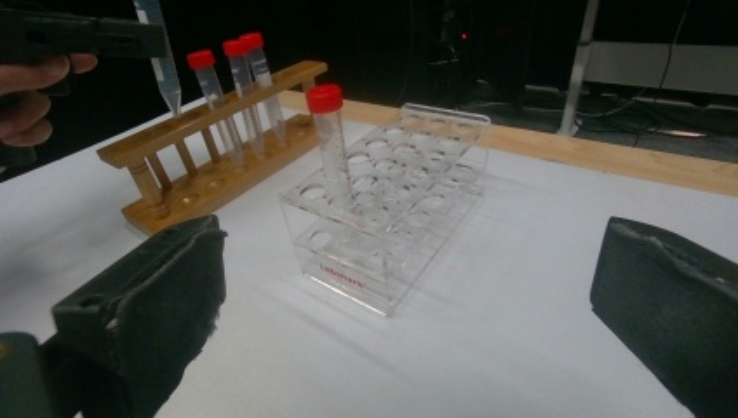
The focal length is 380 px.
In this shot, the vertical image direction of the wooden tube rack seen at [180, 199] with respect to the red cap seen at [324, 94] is down.
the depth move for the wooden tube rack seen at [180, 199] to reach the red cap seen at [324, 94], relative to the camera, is closer
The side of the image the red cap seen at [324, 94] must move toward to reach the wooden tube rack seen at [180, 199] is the left.
